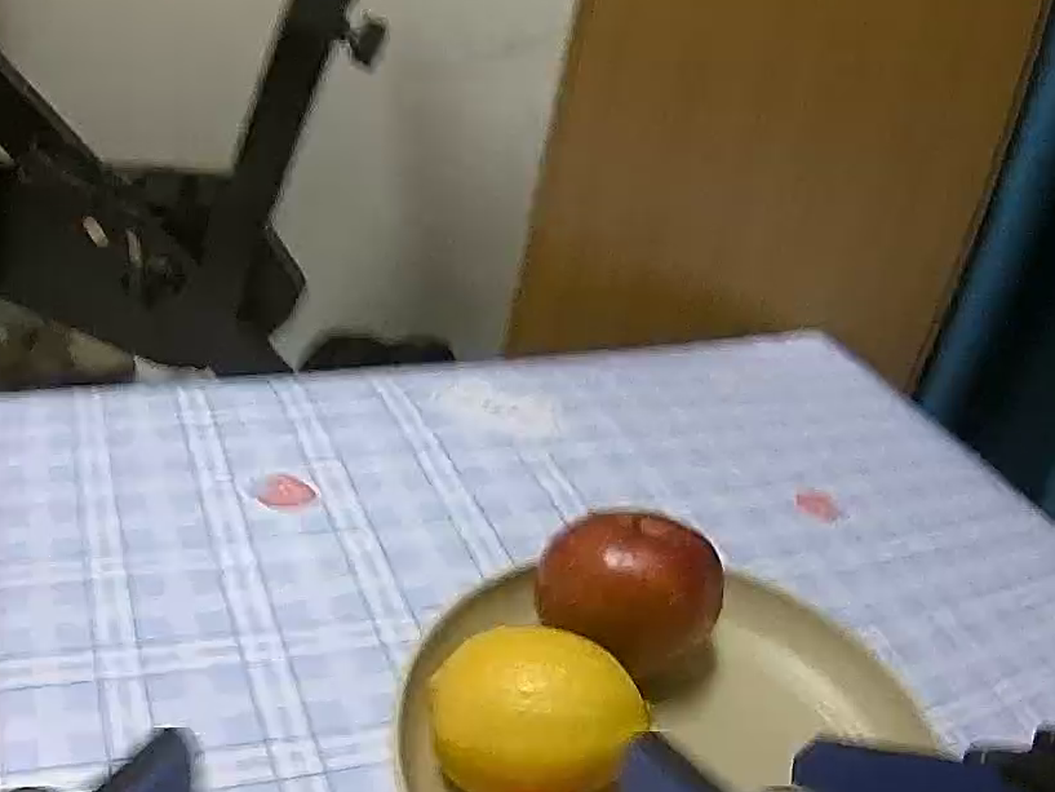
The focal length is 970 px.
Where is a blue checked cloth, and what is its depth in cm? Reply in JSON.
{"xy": [34, 578], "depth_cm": 33.8}
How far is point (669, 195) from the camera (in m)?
0.610
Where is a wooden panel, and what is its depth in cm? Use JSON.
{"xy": [810, 36], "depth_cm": 53.0}
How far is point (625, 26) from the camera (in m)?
0.546
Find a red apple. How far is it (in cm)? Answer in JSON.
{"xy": [629, 592], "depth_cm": 30.9}
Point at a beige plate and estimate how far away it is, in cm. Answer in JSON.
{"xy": [836, 681], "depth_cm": 35.0}
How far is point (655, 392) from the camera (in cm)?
53.0
